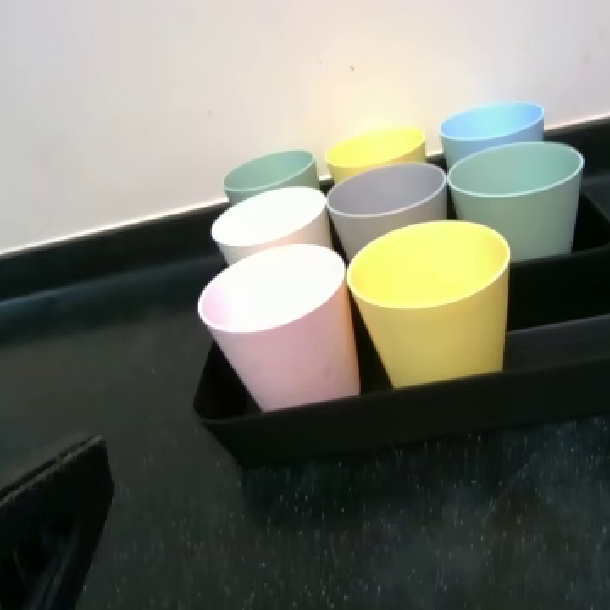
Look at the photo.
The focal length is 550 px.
the yellow cup near (427, 273) grip opening: 66 millimeters
the pink cup near (273, 302) grip opening: 65 millimeters
